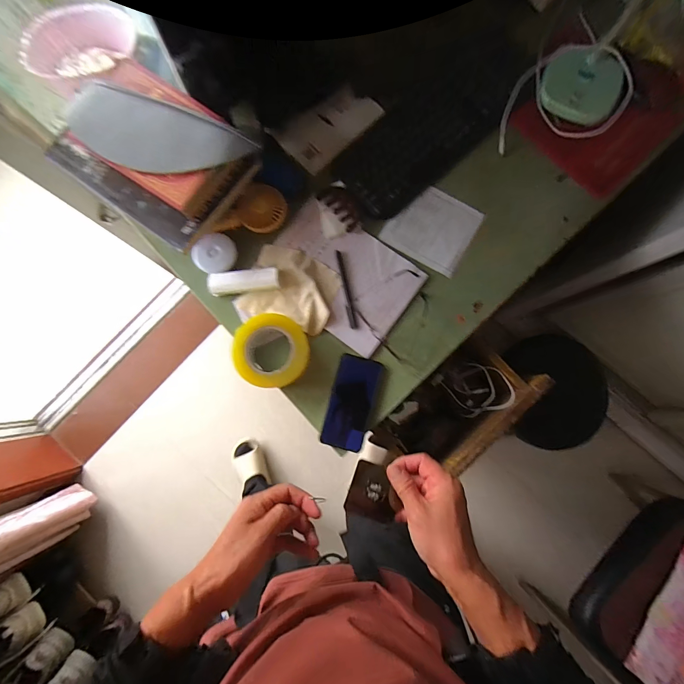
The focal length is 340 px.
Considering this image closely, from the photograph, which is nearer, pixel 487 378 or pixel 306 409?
pixel 306 409

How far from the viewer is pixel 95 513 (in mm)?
1210

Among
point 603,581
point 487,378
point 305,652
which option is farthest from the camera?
point 603,581

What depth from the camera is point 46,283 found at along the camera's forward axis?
1619 millimetres

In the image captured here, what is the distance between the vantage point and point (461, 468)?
614 millimetres

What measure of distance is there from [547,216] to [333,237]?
408 mm

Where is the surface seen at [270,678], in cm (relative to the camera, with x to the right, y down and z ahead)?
(-5.6, 26.5, 27.0)

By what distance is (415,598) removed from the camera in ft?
1.433

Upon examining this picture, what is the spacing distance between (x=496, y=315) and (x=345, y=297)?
939mm

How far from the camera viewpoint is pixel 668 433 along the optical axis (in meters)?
1.140

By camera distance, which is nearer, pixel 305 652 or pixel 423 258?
pixel 305 652

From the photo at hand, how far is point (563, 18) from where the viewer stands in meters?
0.721

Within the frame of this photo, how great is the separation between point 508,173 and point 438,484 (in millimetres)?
593

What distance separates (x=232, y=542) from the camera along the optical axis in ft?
1.143

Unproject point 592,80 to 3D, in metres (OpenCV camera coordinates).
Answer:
(0.471, -0.493, 0.645)

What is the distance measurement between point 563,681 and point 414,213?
645 mm

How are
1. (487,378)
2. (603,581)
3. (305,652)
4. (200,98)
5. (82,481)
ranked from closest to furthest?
(305,652) < (200,98) < (487,378) < (603,581) < (82,481)

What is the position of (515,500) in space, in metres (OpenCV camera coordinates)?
(0.612, 0.559, 1.209)

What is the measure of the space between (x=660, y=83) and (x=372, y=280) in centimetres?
68.3

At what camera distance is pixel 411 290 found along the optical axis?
2.037ft

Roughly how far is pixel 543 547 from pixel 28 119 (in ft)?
5.678

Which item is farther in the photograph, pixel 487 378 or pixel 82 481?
pixel 82 481

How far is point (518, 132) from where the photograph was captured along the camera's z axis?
0.634 m
